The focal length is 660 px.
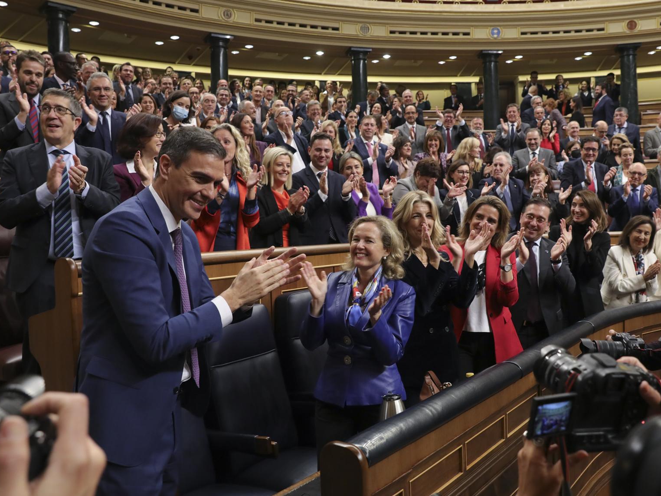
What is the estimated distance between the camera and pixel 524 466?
792 mm

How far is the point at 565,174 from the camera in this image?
4.48 m

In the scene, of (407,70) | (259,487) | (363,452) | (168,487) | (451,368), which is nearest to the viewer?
(363,452)

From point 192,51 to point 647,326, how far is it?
9.00m

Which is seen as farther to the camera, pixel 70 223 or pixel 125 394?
pixel 70 223

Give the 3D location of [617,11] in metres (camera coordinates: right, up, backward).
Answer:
(4.41, 3.62, -10.06)

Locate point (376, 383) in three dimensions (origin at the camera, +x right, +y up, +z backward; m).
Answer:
(0.12, -0.34, -1.65)

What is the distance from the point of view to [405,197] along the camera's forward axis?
215 cm

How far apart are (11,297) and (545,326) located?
1840mm

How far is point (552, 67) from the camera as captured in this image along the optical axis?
38.6ft

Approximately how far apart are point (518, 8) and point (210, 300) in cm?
1002

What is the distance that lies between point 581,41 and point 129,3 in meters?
6.70

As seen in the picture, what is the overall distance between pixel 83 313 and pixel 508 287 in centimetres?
139

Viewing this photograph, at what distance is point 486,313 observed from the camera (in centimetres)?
217

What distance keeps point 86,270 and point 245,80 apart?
589cm

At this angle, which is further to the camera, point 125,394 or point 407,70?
point 407,70

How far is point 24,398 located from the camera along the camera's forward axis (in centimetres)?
51

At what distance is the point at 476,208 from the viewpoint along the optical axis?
2.27 metres

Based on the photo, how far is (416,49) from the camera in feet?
33.5

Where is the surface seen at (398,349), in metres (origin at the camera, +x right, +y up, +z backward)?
(0.17, -0.26, -1.67)

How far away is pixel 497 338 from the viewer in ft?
7.03

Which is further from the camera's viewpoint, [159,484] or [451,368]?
[451,368]

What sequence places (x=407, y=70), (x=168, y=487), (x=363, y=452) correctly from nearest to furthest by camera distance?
(x=363, y=452) < (x=168, y=487) < (x=407, y=70)
